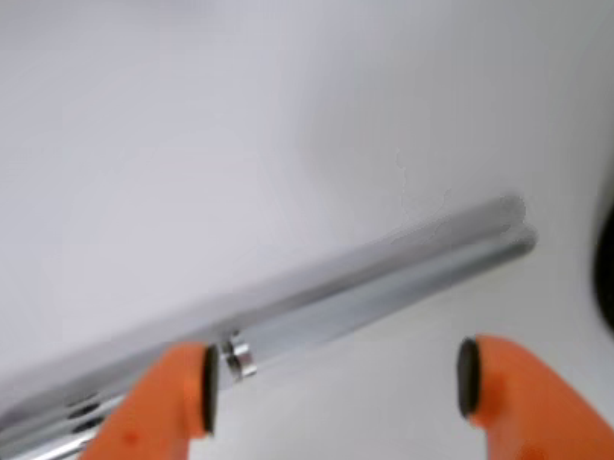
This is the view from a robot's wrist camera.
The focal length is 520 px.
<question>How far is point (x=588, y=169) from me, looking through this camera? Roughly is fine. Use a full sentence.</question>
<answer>The image puts point (x=588, y=169) at a depth of 139 millimeters.</answer>
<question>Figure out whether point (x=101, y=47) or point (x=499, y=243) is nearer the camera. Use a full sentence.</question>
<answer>Measured from the camera, the closer of point (x=499, y=243) and point (x=101, y=47) is point (x=101, y=47).</answer>
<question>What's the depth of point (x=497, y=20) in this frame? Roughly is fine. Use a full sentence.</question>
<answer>Point (x=497, y=20) has a depth from the camera of 118 millimeters.</answer>
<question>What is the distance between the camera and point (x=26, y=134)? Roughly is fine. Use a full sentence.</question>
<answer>The range from the camera to point (x=26, y=134) is 94 millimeters.</answer>
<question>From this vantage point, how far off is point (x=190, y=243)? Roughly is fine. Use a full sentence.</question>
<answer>Relative to the camera, point (x=190, y=243) sits at a depth of 111 millimeters.</answer>
